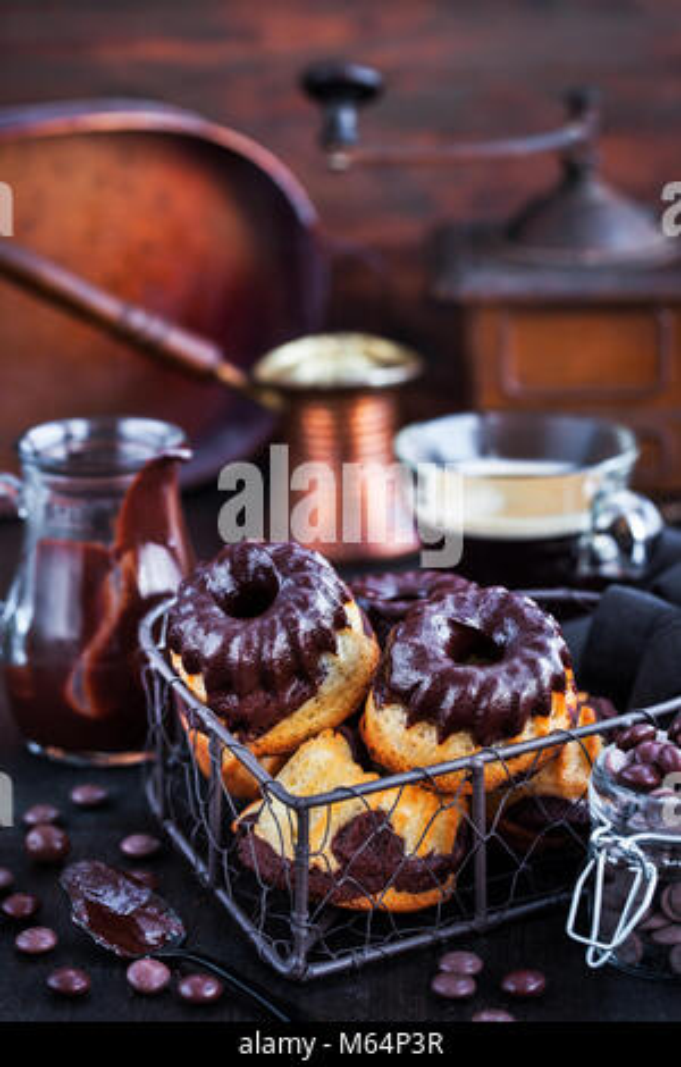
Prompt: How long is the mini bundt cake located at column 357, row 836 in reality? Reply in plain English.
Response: Lengthwise, the mini bundt cake located at column 357, row 836 comes in at around 70mm.

